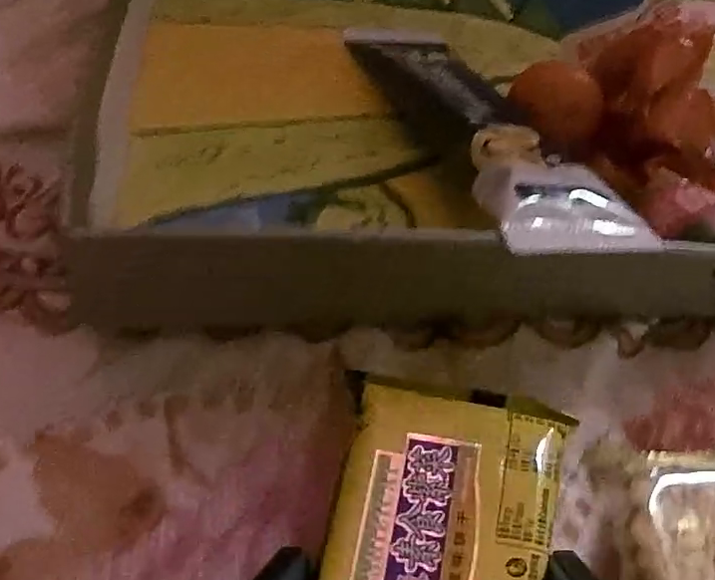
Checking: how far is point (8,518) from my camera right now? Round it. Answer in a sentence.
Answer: Along the camera's viewing axis, point (8,518) is 6 in out.
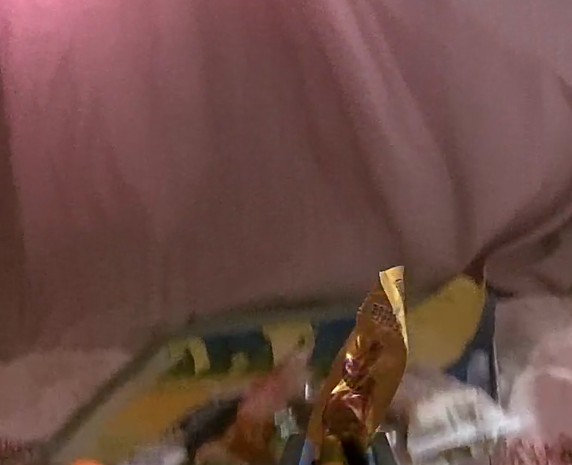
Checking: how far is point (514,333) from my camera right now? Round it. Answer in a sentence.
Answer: Along the camera's viewing axis, point (514,333) is 17 in out.
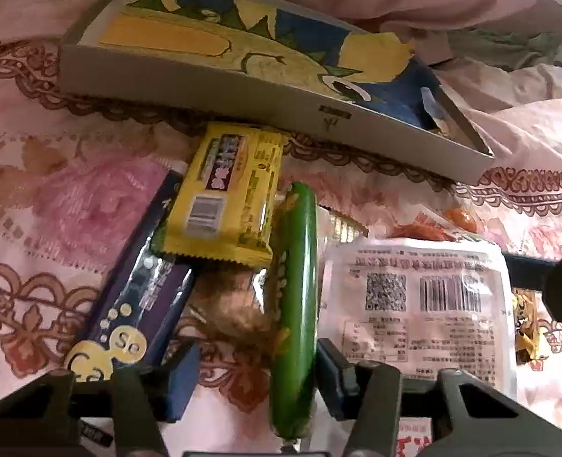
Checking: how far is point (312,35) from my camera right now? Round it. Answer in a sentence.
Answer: Along the camera's viewing axis, point (312,35) is 17 in out.
